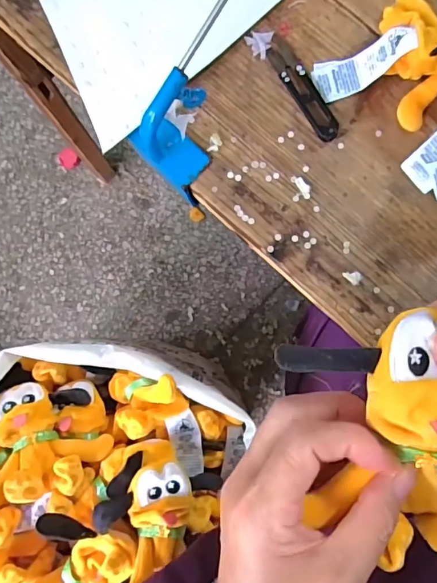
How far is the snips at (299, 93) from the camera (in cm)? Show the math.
Edge pixels: (270, 40), (335, 138)
True size: about 9.7 cm
Size in pixels = sqrt((335 - 270)^2 + (138 - 40)^2) = 118 px
Focal length: about 450 px
Depth = focal length * true size / size in pixels = 450 * 9.7 / 118 = 37.0 cm
